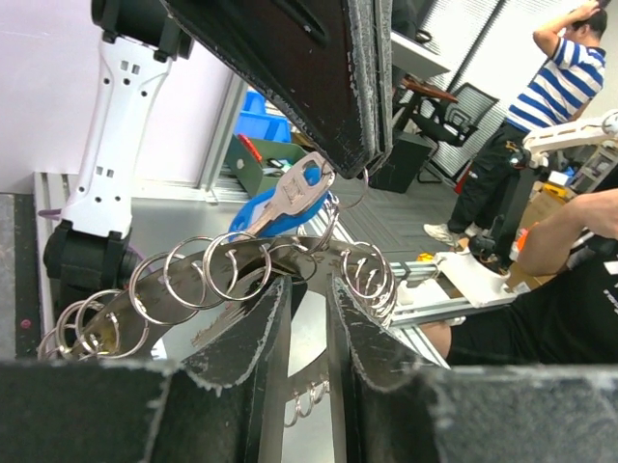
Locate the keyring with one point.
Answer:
[215,271]

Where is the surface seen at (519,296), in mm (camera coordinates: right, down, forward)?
(491, 153, 967)

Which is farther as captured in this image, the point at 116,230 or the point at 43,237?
the point at 43,237

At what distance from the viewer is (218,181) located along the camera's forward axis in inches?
35.50

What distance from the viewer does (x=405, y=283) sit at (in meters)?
0.868

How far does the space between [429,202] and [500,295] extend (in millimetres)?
2807

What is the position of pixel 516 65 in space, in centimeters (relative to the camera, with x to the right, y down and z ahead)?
(194.0, -156.3, 386.7)

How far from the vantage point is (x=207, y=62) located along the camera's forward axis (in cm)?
69.6

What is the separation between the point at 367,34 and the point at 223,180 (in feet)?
2.741

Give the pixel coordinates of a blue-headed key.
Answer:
(289,197)

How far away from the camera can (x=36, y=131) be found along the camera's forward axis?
0.650 metres

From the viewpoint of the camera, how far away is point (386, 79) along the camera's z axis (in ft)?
0.376

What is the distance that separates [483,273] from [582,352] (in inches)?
9.45

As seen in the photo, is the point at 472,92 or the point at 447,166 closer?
the point at 472,92

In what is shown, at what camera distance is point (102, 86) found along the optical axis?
1.304 ft

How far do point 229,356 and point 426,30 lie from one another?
191.28 inches

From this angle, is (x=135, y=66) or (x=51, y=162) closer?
(x=135, y=66)

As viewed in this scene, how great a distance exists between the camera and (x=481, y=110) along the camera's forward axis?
3921 mm

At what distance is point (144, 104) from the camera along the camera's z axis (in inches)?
16.18
